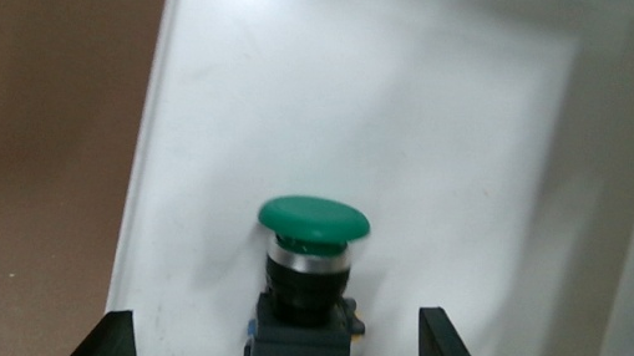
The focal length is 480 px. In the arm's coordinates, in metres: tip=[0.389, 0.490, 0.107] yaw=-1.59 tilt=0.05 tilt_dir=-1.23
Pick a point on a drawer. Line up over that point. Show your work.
Drawer: pixel (430, 116)
Going straight down, the gripper lands at: (277, 281)
Offset right in the image ≈ 0.071 m
Offset up in the image ≈ 0.065 m
Image right, in the arm's axes = (cos(yaw), sin(yaw)) = (cos(-1.59), sin(-1.59)) = (-0.019, -1.000)
Image up, in the arm's axes = (-sin(yaw), cos(yaw)) = (1.000, -0.019)
Move = offset right × image right + offset up × image up = 0.071 × (-0.019, -1.000) + 0.065 × (1.000, -0.019) = (0.064, -0.072) m
New position = tip + move = (0.389, 0.490) + (0.064, -0.072) = (0.453, 0.418) m
Length of the move = √(0.064² + (-0.072)²) = 0.096 m
Lined up before moving (within 0.02 m)? 0.096 ≥ 0.02, so no
